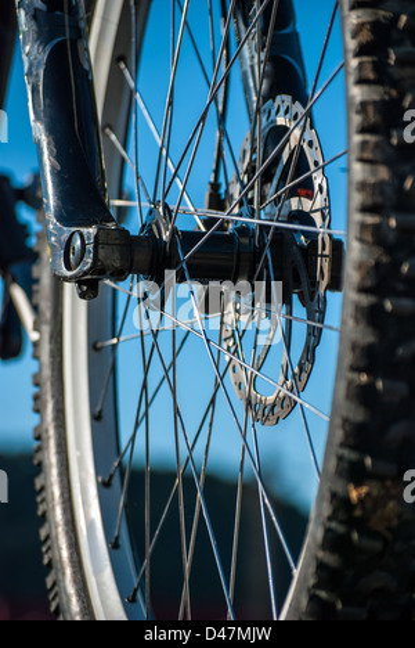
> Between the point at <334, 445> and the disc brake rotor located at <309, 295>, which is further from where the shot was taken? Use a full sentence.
Comparing the disc brake rotor located at <309, 295> with the point at <334, 445>, the object at greater depth is the disc brake rotor located at <309, 295>.
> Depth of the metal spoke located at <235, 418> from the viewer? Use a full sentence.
The estimated depth of the metal spoke located at <235, 418> from the camera is 714 millimetres.
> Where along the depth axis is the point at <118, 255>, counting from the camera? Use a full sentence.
The distance between the camera and the point at <118, 255> comes out to 696 millimetres.
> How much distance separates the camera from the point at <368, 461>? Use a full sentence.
The distance between the lens and the point at <368, 461> is 533 millimetres.
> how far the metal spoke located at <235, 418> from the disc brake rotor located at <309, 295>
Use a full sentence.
From the metal spoke located at <235, 418> to the disc brake rotor located at <309, 295> it is 72 millimetres.
